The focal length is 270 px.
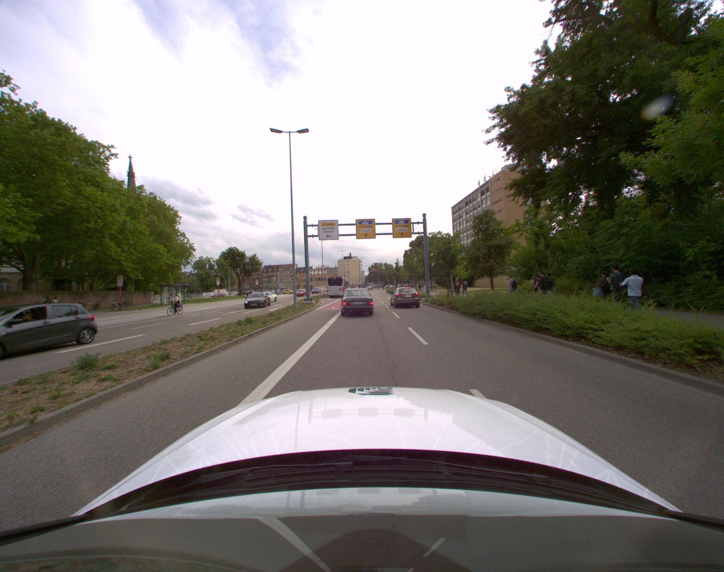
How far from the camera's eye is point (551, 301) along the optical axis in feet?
24.7

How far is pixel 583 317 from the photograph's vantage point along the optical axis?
6.21 metres

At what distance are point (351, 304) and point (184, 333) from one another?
6.92 metres

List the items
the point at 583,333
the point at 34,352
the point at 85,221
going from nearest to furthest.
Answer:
the point at 583,333 → the point at 34,352 → the point at 85,221

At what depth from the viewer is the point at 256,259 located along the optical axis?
2427 inches

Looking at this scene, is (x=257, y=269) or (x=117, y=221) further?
(x=257, y=269)

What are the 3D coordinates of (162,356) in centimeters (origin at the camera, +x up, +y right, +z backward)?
(-147, -422, -559)

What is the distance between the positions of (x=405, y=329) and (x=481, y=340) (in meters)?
2.82

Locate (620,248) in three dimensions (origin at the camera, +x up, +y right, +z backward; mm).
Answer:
(1602, 11574, -12365)

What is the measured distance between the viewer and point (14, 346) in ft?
24.5

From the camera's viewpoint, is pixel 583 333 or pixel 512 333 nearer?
pixel 583 333

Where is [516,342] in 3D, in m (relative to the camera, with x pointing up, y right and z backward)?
(-1.43, 3.73, -6.79)

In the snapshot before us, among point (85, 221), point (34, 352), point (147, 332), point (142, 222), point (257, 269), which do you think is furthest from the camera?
point (257, 269)

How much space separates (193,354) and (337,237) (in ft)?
61.8

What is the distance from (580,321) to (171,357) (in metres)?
8.99

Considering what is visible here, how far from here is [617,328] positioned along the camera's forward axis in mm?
5577

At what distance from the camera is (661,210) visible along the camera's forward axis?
18.9m

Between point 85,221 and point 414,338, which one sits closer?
point 414,338

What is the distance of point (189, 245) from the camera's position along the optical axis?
165 ft

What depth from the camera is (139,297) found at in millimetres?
46885

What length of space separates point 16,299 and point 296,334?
95.1ft

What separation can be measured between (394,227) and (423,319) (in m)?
14.1

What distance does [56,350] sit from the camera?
8290 millimetres
